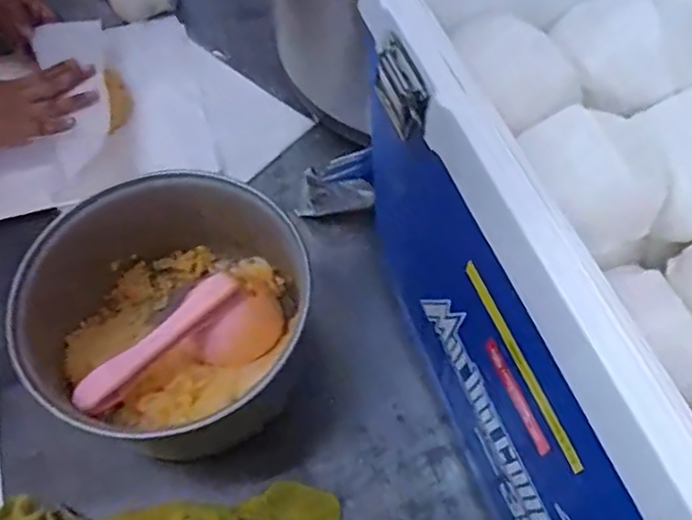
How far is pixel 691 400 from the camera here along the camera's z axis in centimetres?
33.5

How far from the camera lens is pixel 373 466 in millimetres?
559

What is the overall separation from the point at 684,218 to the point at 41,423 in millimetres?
533

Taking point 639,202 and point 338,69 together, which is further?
point 338,69

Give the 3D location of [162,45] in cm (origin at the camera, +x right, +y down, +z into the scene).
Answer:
(-23.5, -27.5, 81.4)

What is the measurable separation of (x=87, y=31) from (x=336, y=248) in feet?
1.396

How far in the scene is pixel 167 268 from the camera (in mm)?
645

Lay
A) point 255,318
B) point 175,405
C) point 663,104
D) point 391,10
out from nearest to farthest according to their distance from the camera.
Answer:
point 391,10 → point 663,104 → point 175,405 → point 255,318

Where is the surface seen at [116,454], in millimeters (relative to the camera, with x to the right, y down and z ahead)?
(-202, 171, 559)

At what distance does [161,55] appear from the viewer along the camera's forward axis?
31.94 inches

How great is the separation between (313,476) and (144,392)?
163 mm

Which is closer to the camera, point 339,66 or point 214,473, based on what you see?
point 214,473

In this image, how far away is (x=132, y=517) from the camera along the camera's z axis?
531mm

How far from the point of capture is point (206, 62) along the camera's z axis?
2.640 feet

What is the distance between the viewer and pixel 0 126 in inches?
26.18

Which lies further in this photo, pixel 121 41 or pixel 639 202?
pixel 121 41

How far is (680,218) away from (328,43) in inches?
20.37

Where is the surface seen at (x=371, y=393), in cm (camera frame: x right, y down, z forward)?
(2.3, 12.4, 58.8)

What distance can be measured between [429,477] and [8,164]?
531mm

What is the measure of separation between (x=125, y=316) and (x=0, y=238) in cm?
17.0

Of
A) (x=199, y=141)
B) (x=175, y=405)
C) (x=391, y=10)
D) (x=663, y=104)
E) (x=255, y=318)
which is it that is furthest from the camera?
(x=199, y=141)

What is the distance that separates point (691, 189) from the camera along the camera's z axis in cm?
36.4

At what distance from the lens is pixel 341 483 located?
55.3cm
